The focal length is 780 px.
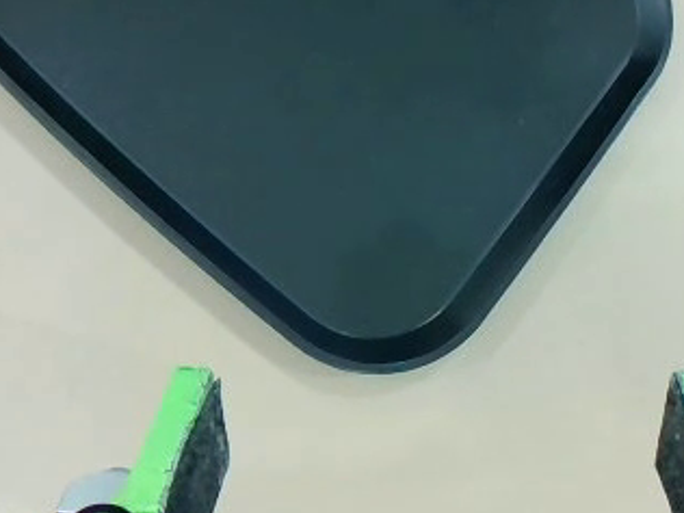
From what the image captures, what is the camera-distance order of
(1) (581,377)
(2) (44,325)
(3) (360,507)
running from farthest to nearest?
(1) (581,377) > (3) (360,507) > (2) (44,325)

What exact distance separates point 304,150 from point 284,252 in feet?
0.15

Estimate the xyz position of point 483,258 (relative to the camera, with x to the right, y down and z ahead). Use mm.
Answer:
(64, 1, 354)

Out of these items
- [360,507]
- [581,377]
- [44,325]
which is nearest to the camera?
[44,325]

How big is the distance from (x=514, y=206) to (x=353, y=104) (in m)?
0.09

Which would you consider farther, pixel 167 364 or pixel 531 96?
pixel 531 96

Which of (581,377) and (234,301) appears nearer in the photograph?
(234,301)

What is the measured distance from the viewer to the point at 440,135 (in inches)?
13.78

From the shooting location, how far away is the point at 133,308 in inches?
12.85

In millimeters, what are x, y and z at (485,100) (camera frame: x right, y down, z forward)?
(66, -72, 355)

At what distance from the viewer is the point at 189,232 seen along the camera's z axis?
0.32 metres

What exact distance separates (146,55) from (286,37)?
62 millimetres

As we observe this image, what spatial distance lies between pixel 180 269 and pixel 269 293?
0.04 metres

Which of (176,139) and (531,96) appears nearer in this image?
(176,139)

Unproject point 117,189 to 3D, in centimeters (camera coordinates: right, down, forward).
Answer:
(-9.1, -2.6, 30.9)

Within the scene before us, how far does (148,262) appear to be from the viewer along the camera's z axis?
328 mm

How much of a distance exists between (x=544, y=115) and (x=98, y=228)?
0.21m

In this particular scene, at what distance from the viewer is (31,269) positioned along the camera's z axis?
0.32 metres

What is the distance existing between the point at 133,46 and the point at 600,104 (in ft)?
0.73

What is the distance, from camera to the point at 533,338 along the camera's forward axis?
1.197 feet

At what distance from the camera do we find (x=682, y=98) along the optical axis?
0.38 m

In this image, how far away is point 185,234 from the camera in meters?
0.32

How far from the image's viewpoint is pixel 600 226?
37.2 centimetres
